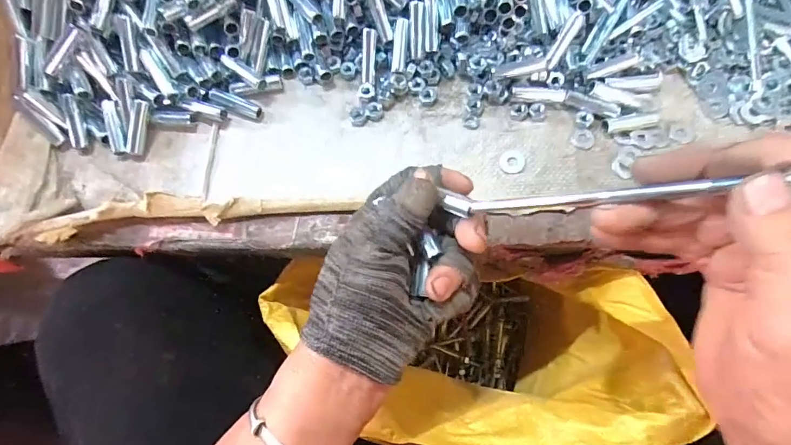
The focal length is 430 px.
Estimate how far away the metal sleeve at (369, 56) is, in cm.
34.6
